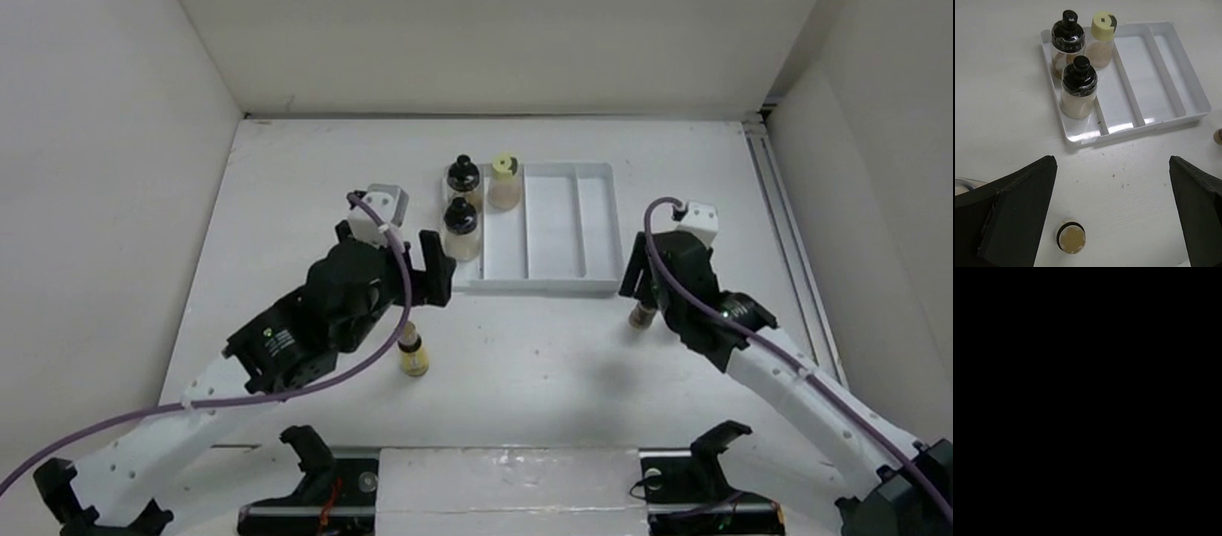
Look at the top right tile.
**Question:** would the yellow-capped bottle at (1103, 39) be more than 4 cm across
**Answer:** Yes

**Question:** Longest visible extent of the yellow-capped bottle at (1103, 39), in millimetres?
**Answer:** 115 mm

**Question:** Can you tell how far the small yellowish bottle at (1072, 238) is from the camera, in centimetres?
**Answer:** 23.3 cm

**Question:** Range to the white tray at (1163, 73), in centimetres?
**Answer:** 52.5 cm

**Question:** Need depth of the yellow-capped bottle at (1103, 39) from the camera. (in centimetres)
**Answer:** 42.3 cm

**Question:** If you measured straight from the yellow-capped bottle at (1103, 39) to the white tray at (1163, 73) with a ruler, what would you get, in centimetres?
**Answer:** 17.6 cm

